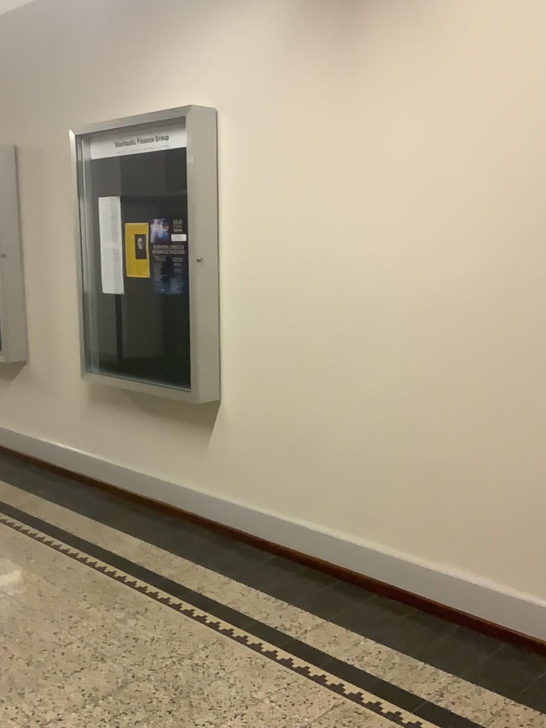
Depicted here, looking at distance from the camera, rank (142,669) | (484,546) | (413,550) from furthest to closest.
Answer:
(413,550) > (484,546) > (142,669)

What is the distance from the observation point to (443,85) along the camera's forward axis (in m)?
3.06

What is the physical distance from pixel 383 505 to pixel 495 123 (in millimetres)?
1643

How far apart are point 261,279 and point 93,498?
1827 millimetres

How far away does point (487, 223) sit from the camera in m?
3.01

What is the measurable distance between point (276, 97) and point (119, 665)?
8.28 feet

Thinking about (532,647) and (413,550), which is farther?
(413,550)

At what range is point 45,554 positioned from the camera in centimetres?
391

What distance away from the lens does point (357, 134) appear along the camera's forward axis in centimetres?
336

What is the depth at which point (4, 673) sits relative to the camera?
284cm

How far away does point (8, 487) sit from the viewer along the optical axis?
4.87m

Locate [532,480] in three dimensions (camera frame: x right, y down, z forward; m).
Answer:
(0.97, 0.43, 3.01)

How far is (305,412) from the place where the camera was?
376 centimetres

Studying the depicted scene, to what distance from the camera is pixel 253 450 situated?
159 inches

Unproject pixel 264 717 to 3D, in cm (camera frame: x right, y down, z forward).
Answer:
(-3, 115, 258)

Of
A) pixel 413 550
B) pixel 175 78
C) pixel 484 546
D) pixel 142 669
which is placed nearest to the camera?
pixel 142 669

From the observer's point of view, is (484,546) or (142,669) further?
(484,546)

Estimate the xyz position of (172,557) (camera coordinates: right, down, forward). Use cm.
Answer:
(-50, 95, 389)

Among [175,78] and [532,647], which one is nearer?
[532,647]

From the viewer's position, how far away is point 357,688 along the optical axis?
2755mm

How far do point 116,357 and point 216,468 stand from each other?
3.09 feet

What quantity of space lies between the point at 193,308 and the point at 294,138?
3.23 ft

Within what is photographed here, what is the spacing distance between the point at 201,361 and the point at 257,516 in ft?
2.78
